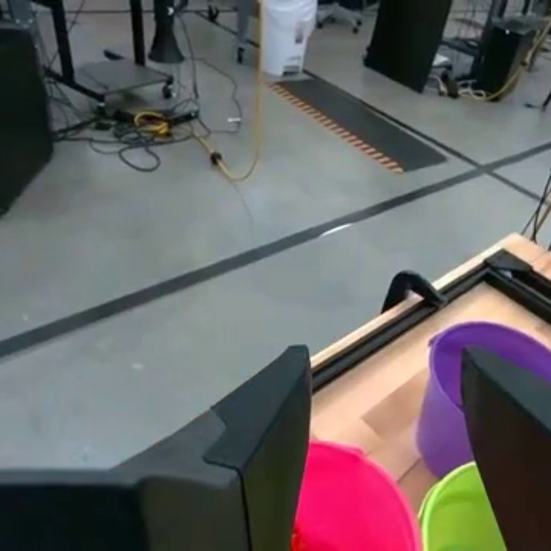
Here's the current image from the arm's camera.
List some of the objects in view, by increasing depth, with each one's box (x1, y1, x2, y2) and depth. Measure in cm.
pink bucket: [292, 441, 421, 551]; 39.1 cm
lime green bucket: [419, 462, 505, 551]; 40.9 cm
black floor mat: [271, 78, 447, 173]; 352.0 cm
black computer tower: [474, 20, 537, 96]; 432.3 cm

